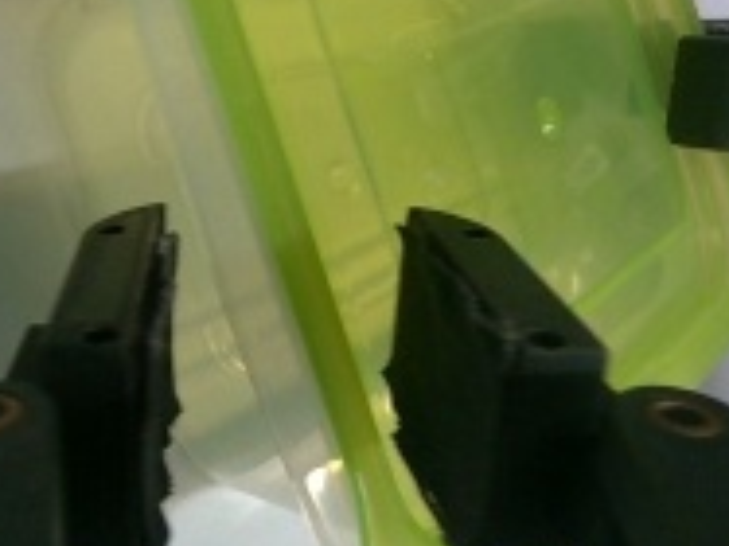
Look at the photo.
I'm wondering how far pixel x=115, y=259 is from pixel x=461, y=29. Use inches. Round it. 5 inches.
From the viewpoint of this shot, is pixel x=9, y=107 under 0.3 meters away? Yes.
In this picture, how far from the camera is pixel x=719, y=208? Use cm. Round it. 22 centimeters.
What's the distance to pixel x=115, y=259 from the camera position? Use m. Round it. 0.09 meters.
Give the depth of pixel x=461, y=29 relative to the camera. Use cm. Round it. 19 centimeters.
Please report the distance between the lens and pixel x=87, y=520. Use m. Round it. 0.08 meters.
